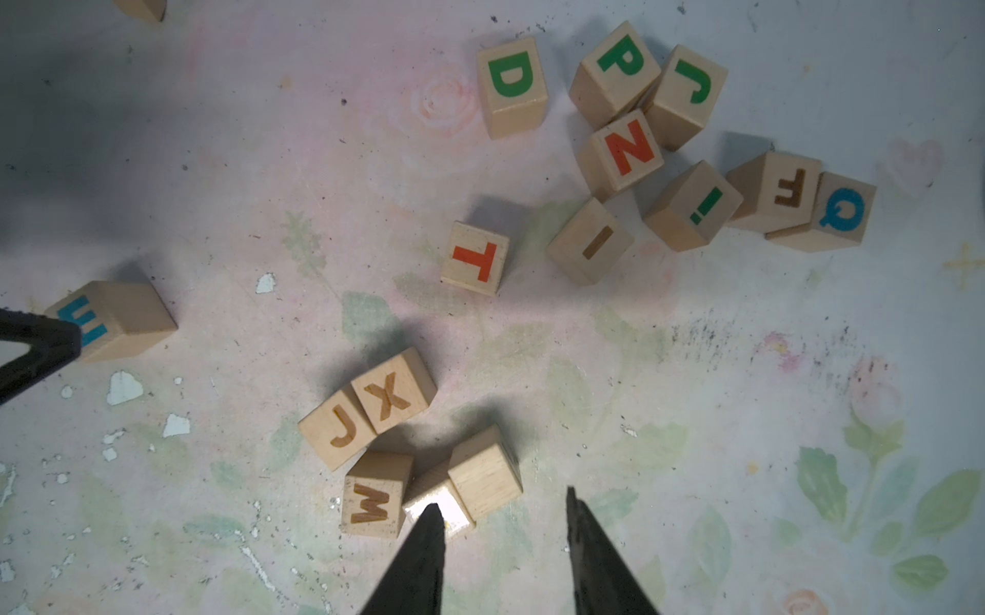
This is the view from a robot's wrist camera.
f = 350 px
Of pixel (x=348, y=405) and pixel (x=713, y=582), pixel (x=713, y=582) is lower.
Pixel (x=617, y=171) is 3 cm above the work surface.
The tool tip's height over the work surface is 11 cm.
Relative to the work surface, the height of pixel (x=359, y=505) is 3 cm.
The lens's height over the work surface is 20 cm.
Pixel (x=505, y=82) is 3 cm above the work surface.
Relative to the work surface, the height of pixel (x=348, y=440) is 3 cm.
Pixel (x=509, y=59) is 3 cm above the work surface.
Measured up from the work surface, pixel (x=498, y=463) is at 3 cm.
